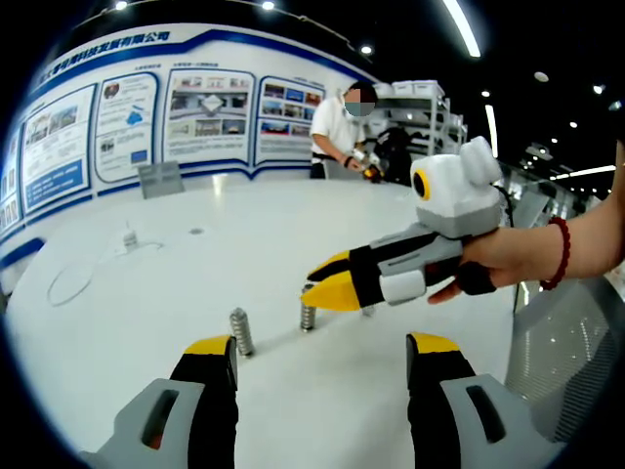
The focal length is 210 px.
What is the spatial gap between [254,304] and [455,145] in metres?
3.731

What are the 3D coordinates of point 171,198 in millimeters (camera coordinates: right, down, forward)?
(-633, -177, 721)

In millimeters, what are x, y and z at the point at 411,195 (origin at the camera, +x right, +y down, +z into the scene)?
(586, -275, 1185)

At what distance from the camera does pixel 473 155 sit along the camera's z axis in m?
0.106

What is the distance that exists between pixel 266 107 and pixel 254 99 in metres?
0.182

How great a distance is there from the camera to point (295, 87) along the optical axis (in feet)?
6.728

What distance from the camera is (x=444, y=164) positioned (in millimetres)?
124

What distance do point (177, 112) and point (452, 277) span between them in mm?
2293

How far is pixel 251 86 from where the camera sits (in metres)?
1.723

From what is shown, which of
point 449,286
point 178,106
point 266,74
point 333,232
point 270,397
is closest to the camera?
point 270,397

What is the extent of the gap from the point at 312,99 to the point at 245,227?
2.558 m

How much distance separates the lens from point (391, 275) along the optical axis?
13.5 centimetres

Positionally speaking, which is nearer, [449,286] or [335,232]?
[449,286]

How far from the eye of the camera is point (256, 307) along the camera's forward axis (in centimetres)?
24.1

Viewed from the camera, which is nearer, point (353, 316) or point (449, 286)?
point (449, 286)

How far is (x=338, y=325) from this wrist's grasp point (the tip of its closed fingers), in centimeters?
11.8

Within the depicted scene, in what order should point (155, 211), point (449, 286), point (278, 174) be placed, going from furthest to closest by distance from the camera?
1. point (278, 174)
2. point (155, 211)
3. point (449, 286)

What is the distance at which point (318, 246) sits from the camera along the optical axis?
0.415 m

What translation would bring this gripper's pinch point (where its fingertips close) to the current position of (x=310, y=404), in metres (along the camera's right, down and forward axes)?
(-0.010, 0.078, 0.017)

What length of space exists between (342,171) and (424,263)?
59.12 inches

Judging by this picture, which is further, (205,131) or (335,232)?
(205,131)

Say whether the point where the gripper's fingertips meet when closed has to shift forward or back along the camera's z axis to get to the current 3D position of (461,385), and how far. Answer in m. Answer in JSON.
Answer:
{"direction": "back", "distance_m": 0.067}

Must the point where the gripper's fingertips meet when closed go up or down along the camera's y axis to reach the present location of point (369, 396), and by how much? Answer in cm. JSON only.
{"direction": "down", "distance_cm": 7.9}

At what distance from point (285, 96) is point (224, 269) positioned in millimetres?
2479

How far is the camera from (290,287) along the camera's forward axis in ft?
0.934

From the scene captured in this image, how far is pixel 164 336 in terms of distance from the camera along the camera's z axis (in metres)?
0.167

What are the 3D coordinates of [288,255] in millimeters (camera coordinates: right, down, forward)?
(-53, 28, 372)
